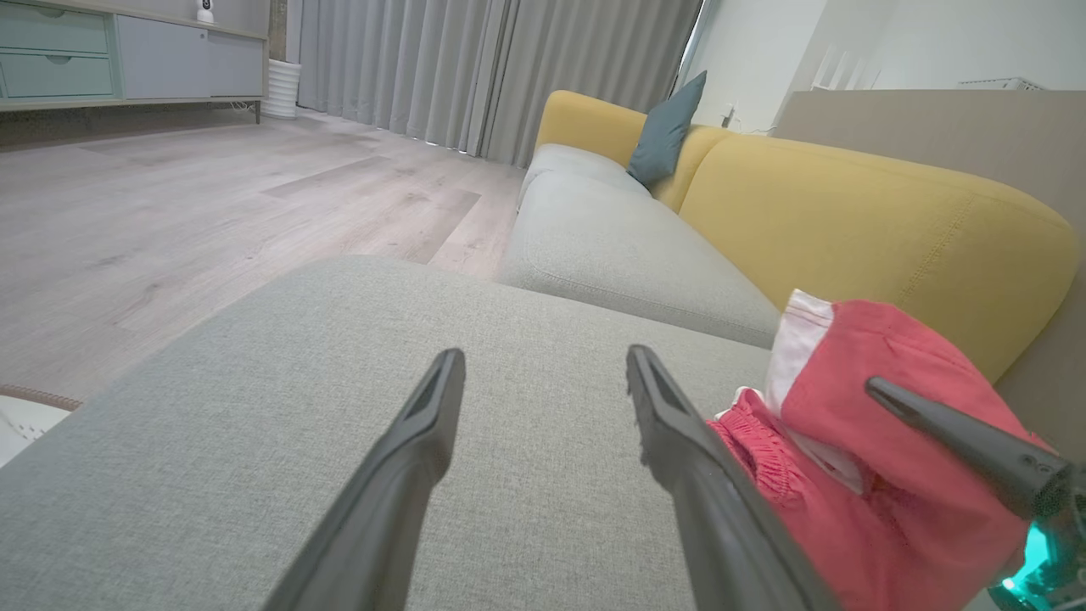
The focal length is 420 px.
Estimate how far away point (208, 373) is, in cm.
27.8
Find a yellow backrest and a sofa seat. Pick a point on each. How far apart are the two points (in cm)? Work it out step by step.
Yellow backrest: pixel (838, 223), depth ≈ 80.1 cm
Sofa seat: pixel (605, 251), depth ≈ 78.4 cm
Offset across the image ≈ 46.8 cm
Depth offset = 80.1 − 78.4 = 1.7 cm
Straight-line distance = √(offset across the image² + depth offset²) = √(46.8² + 1.7²) = 46.8 cm
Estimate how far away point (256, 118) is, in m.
2.556
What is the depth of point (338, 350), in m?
0.323
